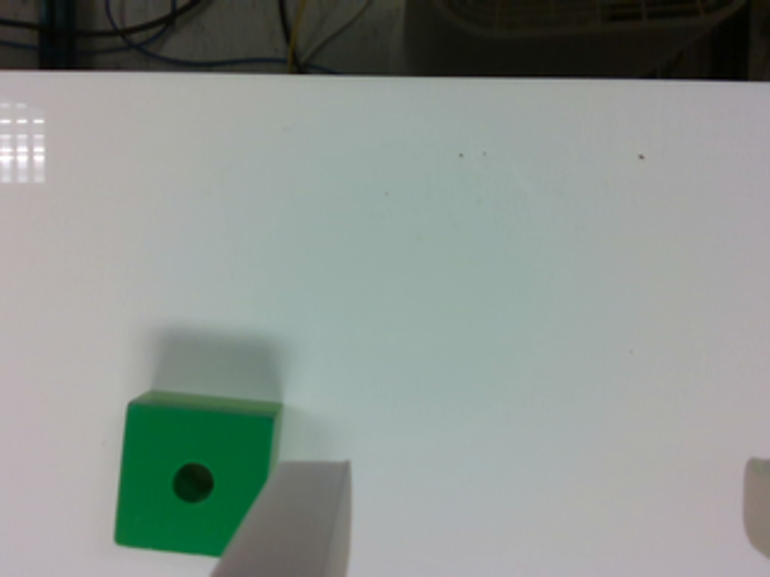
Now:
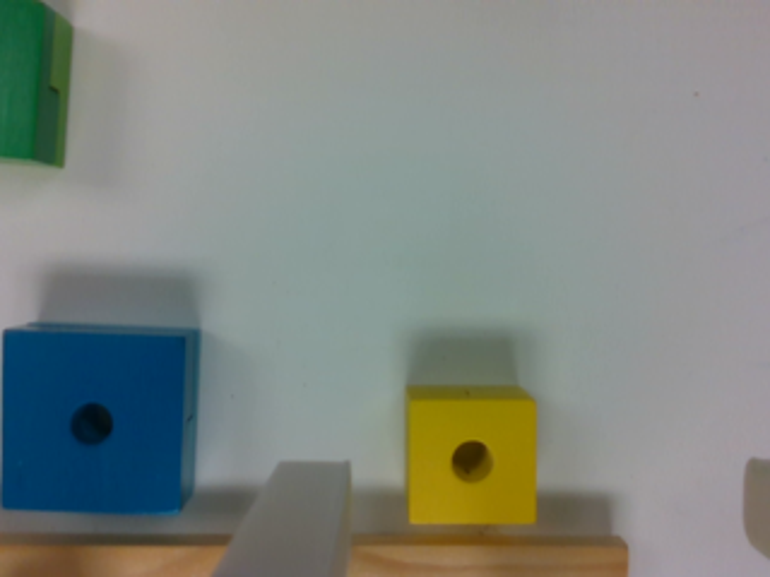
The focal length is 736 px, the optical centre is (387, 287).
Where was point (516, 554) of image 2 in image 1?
out of view
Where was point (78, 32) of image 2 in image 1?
[287, 418]
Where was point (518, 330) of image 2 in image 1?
out of view
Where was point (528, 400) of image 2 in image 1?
out of view
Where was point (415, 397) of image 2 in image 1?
out of view
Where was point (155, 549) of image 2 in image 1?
out of view
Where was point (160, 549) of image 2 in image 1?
out of view
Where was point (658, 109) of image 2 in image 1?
out of view
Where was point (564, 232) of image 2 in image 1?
out of view
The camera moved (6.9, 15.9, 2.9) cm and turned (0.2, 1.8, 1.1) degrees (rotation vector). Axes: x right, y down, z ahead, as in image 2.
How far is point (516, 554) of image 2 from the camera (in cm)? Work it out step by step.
Same point in image 1: out of view, so can't triangulate
Depth by eye ~ 29.0 cm
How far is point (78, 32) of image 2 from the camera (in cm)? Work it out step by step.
Same point in image 1: (287, 418)
Lens distortion: small
With the camera's turn undone = (287, 418) rotated by (-0.2, -1.8, -1.1) degrees = (266, 423)
Shift in y = 423 - 32 = 391 px
Pixels from centre = 423 - 287 = 136 px
Depth = (focal length * move down - pixels from centre * move ahead) / shift = (736 * 15.9 - 136 * 2.9) / 391 = (11702.4 - 394.4) / 391 = 11308 / 391 = 28.9 cm
